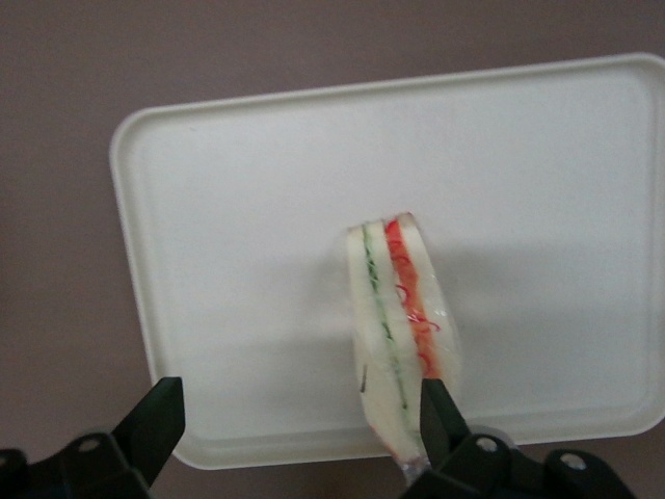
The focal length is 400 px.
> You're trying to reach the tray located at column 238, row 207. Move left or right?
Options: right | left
left
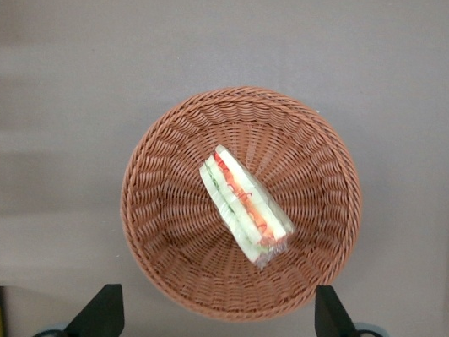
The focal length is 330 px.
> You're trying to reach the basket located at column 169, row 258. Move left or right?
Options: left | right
left
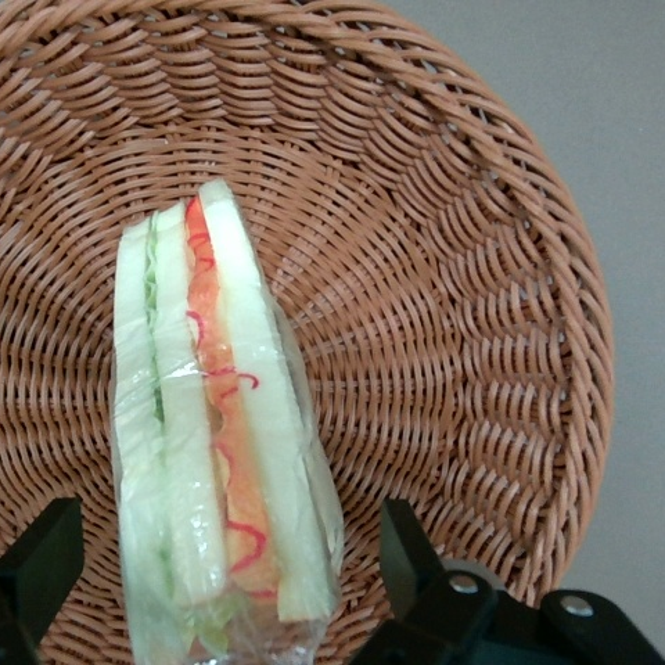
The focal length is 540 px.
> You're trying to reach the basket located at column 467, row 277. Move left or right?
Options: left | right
right
